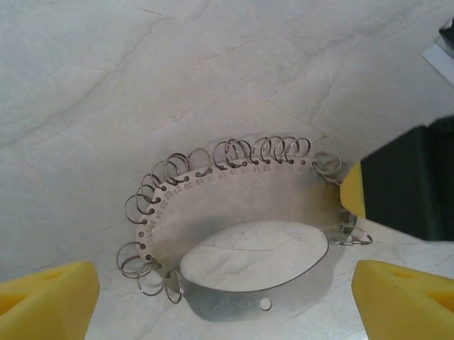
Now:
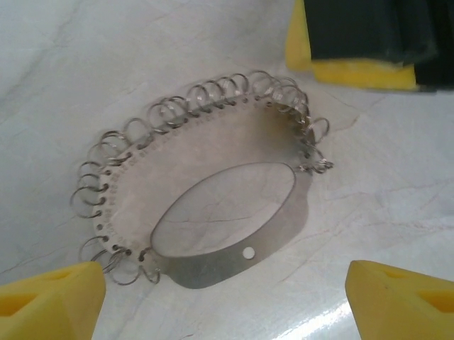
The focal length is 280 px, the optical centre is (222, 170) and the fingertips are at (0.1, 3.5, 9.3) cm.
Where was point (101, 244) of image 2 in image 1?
[137, 250]
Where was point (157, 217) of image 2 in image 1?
[192, 242]
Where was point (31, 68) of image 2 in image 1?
[93, 87]
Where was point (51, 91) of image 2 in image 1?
[107, 110]
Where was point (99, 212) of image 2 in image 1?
[145, 221]
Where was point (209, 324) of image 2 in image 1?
out of view
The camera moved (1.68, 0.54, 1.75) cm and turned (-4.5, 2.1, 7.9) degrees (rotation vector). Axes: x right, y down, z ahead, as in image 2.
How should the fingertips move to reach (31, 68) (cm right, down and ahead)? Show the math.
Match in image 1: (93, 87)
Lens distortion: small
Corrected for the turn = (93, 87) rotated by (4.5, -2.1, -7.9) degrees = (65, 81)
Shift in x = 65 - 31 = 34 px
Pixels from centre = 65 - 222 = -157 px
Depth = (focal length * move right - pixels from centre * move ahead) / shift = (280 * 1.68 - (-157) * 1.75) / 34 = (470.4 - (-274.75)) / 34 = 745.15 / 34 = 21.9 cm
Right of the camera: about -15.2 cm
Down from the camera: about -8.2 cm
Offset = (right, down, depth) - fingertips = (-15.2, -8.2, 21.9) - (0.1, 3.5, 9.3) = (-15.3, -11.7, 12.6) cm
Between the fingers? no
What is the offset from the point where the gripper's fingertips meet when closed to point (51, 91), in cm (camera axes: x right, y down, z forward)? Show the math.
Match in image 1: (107, 110)
Lens distortion: small
Corrected for the turn = (107, 110) rotated by (4.5, -2.1, -7.9) degrees = (84, 103)
Shift in x = 84 - 51 = 33 px
Pixels from centre = 84 - 222 = -138 px
Depth = (focal length * move right - pixels from centre * move ahead) / shift = (280 * 1.68 - (-138) * 1.75) / 33 = (470.4 - (-241.5)) / 33 = 711.9 / 33 = 21.6 cm
Right of the camera: about -13.4 cm
Down from the camera: about -6.2 cm
Offset = (right, down, depth) - fingertips = (-13.4, -6.2, 21.6) - (0.1, 3.5, 9.3) = (-13.5, -9.7, 12.3) cm
Between the fingers? no
